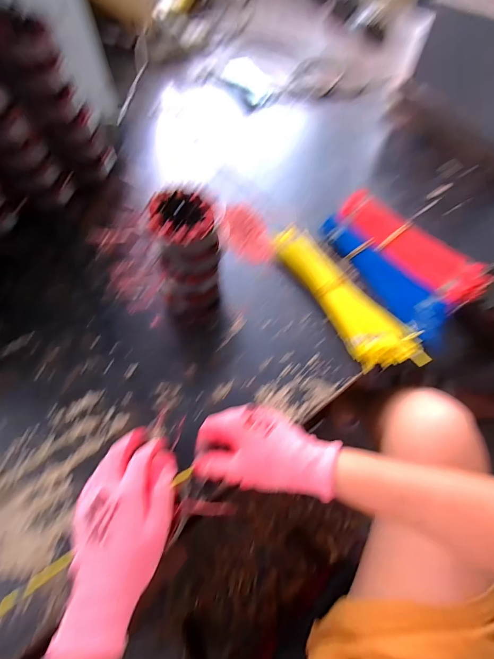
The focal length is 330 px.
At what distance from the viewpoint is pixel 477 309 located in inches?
42.34

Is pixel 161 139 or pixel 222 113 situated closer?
pixel 161 139

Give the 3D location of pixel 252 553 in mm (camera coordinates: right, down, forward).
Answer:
(15, 556, 803)

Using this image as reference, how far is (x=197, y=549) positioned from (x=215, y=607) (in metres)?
0.124

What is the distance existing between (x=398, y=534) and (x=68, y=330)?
0.514 meters

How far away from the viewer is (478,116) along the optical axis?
0.601m

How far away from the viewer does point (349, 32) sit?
0.972 meters

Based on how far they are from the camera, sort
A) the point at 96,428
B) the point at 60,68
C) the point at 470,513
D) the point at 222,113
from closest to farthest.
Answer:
the point at 470,513 < the point at 96,428 < the point at 60,68 < the point at 222,113

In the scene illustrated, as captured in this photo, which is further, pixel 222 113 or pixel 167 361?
pixel 222 113

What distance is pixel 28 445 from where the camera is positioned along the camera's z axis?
39.8cm

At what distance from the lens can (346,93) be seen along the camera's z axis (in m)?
0.810

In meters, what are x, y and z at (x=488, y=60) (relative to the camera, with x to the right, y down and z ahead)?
(0.408, -0.452, 0.552)

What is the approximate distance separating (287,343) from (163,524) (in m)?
0.265

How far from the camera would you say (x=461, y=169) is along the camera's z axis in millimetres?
628

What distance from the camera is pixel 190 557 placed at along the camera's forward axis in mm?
797

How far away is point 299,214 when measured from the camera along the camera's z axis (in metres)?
0.642

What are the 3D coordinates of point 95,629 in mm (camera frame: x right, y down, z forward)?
(-118, 234, 253)

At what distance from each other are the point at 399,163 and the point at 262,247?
1.233ft

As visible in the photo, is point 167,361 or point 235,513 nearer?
point 167,361

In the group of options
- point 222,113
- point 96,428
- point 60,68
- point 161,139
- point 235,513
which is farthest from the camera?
point 235,513

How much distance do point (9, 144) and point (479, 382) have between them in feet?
4.657

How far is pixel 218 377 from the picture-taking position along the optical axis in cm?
44.0

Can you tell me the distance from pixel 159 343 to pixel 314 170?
518mm
